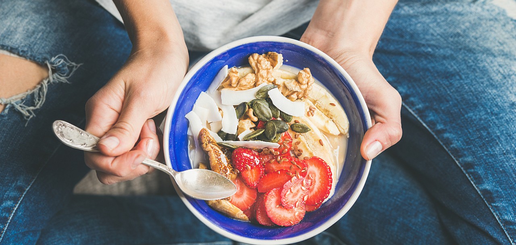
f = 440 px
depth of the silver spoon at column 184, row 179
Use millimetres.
around 348 mm
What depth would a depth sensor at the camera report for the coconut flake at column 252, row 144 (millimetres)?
around 355 mm
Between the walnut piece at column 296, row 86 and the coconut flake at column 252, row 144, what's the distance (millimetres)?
around 62 mm
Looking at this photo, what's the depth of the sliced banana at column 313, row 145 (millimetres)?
around 369 mm
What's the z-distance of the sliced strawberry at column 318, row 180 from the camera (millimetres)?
around 353 mm
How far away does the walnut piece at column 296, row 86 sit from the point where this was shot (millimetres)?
around 368 mm
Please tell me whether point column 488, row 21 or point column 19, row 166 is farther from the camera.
point column 488, row 21
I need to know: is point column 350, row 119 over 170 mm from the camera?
yes
